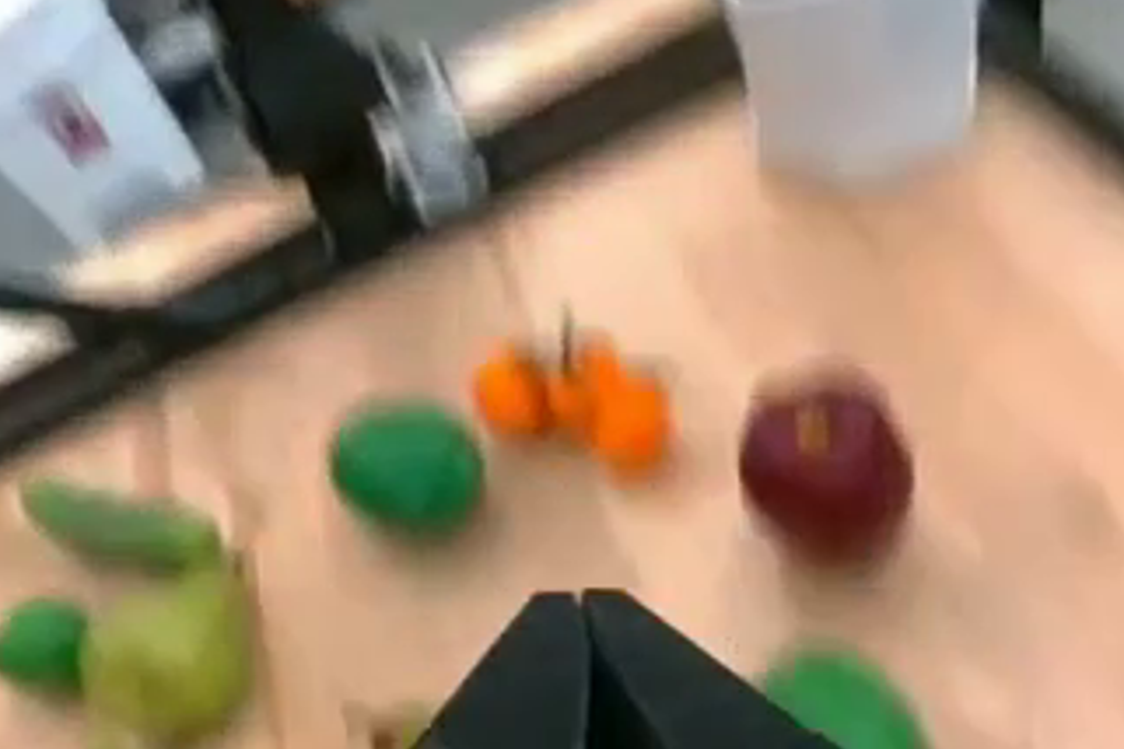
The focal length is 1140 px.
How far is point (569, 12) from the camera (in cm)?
82.6
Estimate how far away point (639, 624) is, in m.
0.097
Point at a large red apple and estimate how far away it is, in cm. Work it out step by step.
Location: (821, 449)
Edges: (798, 386), (856, 562)
Apparent size = √((856 - 798)² + (562 - 386)²) = 185 px
Real size ≈ 7.4 cm
Depth = focal length × real size / apparent size = 1140 × 7.4 / 185 = 45.6 cm
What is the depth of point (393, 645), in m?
0.556
